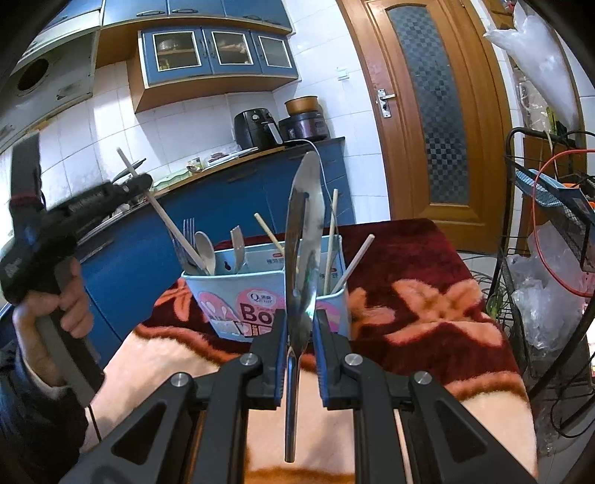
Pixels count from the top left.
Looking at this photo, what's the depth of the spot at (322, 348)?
8.5 centimeters

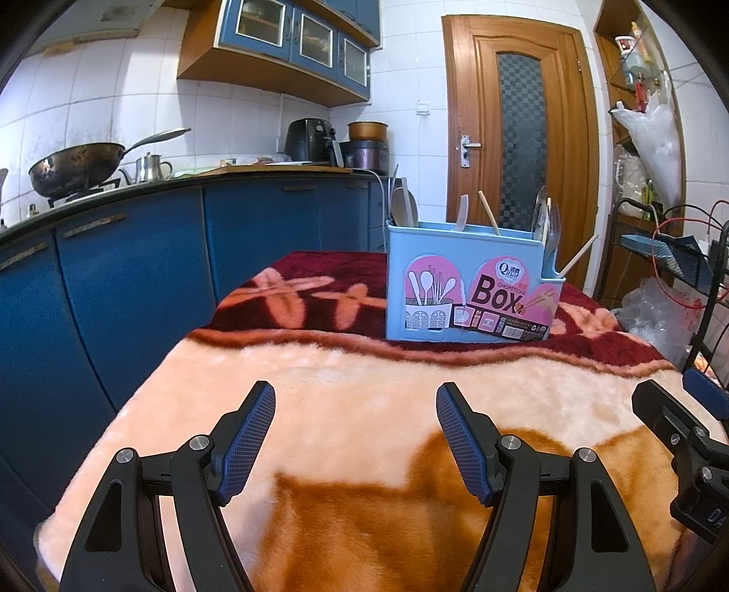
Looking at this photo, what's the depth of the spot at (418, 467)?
13.7 centimeters

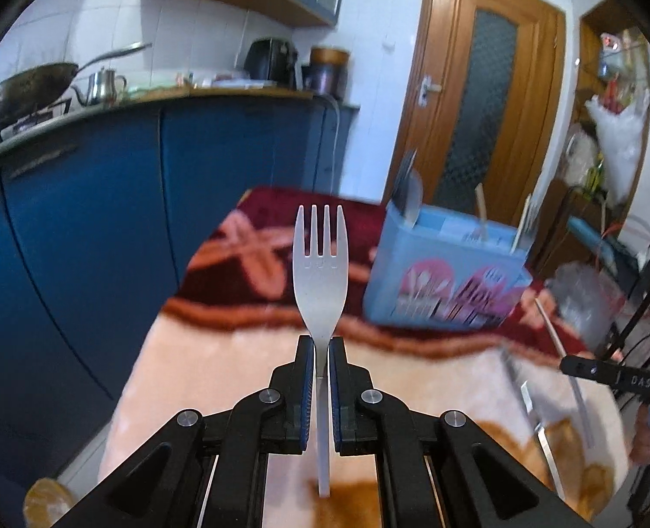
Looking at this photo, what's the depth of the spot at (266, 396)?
7.3 centimeters

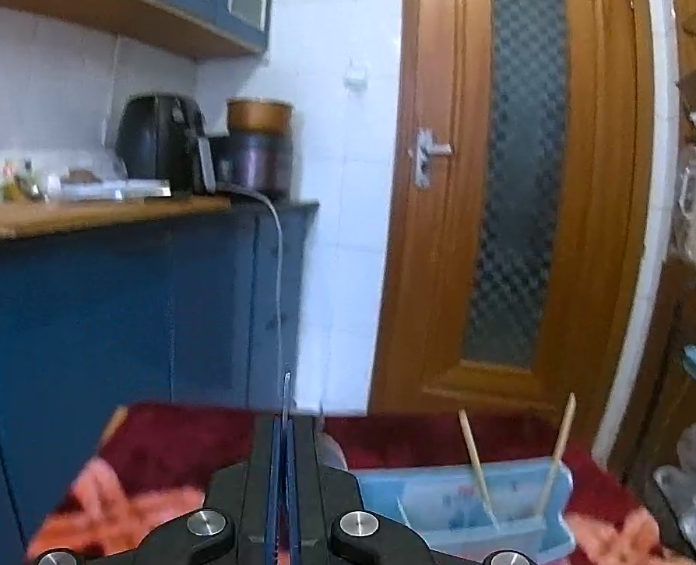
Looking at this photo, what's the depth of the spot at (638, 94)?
128.0 centimeters

